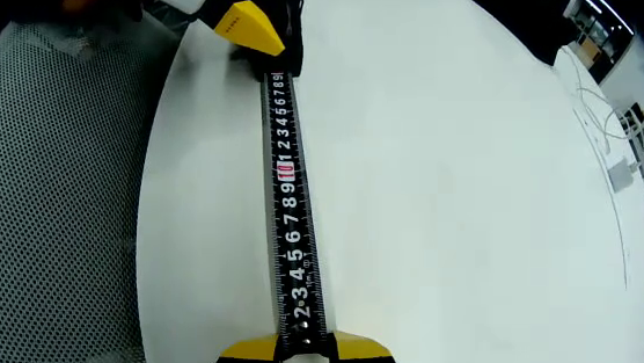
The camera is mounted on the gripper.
What does the black tape measure at (295, 281) measure across? Measure in cm. Just the number.
=> 2.3
Depth to the black tape measure at (295, 281), please. Measure in cm. Just the number.
=> 12.2
